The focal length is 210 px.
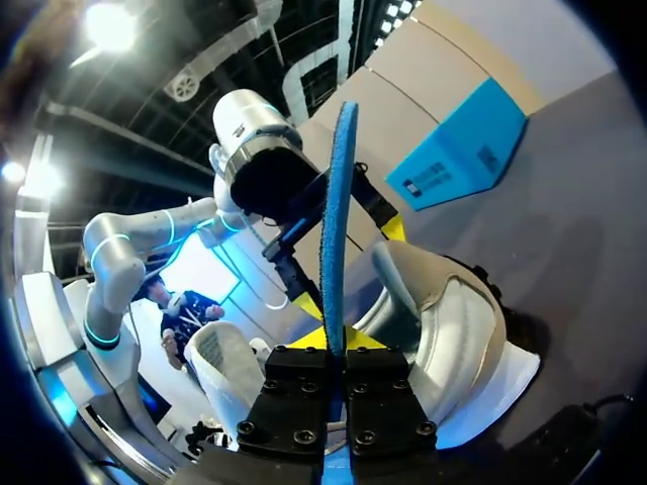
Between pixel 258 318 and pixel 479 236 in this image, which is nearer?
pixel 479 236

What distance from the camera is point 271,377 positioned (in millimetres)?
71

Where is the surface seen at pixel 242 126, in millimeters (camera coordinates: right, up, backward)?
(-117, 149, -211)

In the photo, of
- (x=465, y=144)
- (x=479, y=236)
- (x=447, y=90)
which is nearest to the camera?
(x=479, y=236)

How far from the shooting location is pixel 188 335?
110.3 cm

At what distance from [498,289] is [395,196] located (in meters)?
1.839

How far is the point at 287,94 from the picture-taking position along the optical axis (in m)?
4.346

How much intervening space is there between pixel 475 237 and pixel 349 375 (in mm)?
260

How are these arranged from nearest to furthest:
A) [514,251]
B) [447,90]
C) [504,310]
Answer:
[504,310] < [514,251] < [447,90]

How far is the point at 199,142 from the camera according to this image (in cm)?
389.3

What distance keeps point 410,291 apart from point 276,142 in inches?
5.75

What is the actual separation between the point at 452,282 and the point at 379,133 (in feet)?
6.585

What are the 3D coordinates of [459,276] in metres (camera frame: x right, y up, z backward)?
(0.061, -0.014, -0.094)

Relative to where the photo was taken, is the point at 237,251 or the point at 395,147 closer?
the point at 395,147

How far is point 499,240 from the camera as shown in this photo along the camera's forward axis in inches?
7.66

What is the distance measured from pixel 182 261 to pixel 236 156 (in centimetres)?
196.9

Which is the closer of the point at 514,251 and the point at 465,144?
the point at 514,251

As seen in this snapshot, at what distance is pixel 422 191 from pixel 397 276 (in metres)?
0.473

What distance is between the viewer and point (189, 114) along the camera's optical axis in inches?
119.56

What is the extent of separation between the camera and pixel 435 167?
0.383 metres

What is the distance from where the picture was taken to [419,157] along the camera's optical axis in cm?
39.7

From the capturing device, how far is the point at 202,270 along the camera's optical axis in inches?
63.21

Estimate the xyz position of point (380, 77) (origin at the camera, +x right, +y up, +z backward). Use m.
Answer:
(0.420, 1.684, -1.560)
